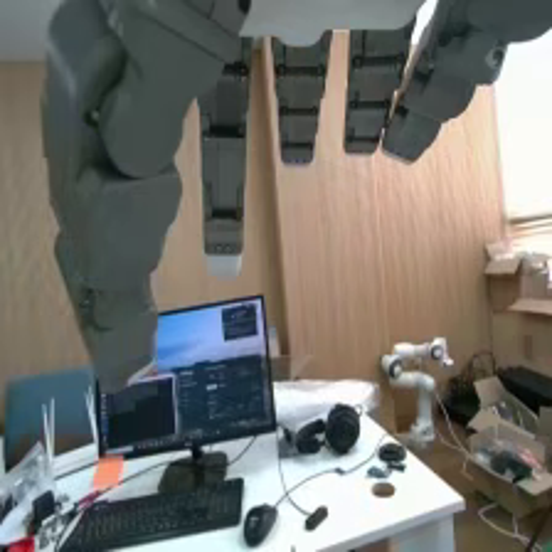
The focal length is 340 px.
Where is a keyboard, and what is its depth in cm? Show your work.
Position in the image: (107, 526)
Edge pixels: (72, 532), (239, 502)
Size in the image = sqrt((239 - 72)**2 + (532 - 502)**2) = 170 px
Actual size ~ 43.4 cm
Depth = focal length * actual size / size in the image = 340 * 43.4 / 170 = 86.8 cm
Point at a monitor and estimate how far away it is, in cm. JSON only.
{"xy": [210, 383], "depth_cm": 105.6}
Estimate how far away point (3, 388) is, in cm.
245.1
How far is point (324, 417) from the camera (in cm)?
117.5
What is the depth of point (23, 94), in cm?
256.6
